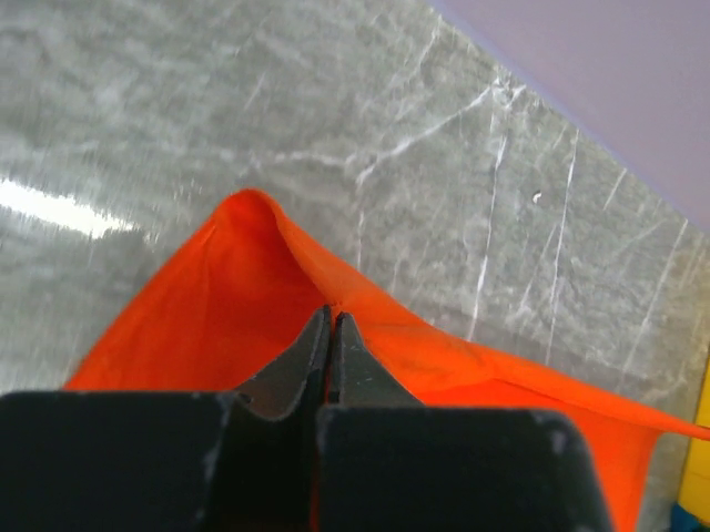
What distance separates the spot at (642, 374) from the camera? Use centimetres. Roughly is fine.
52
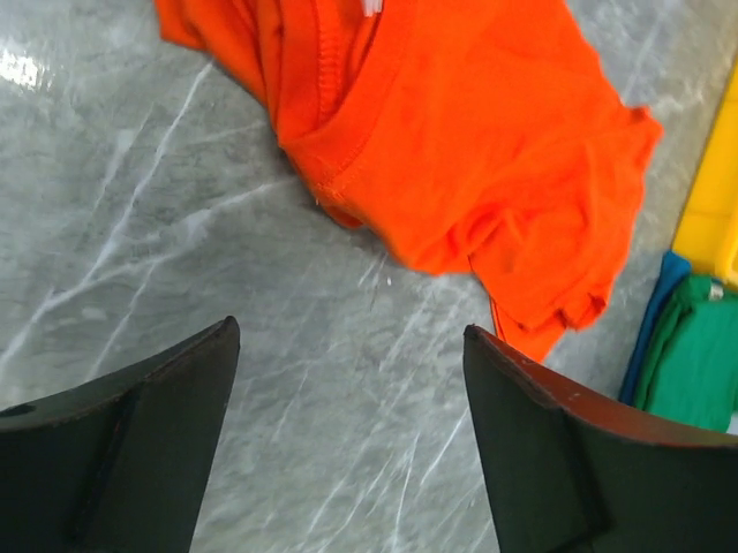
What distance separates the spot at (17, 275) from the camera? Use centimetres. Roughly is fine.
17
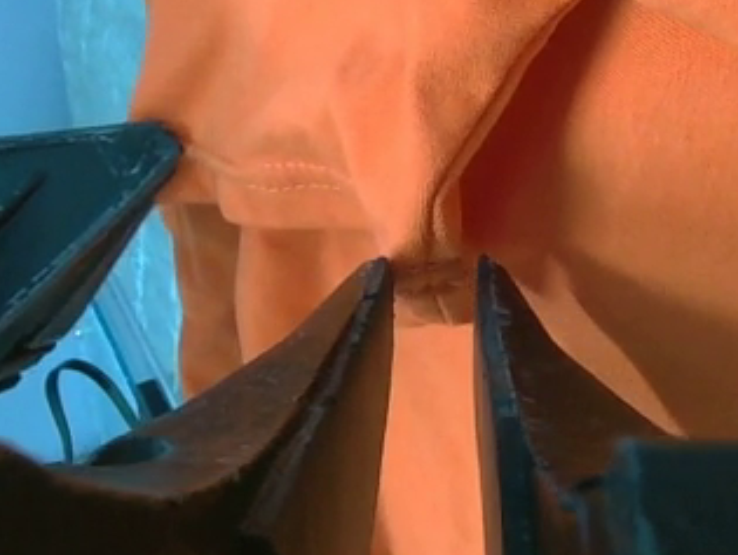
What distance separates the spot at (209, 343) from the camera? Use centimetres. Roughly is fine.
34
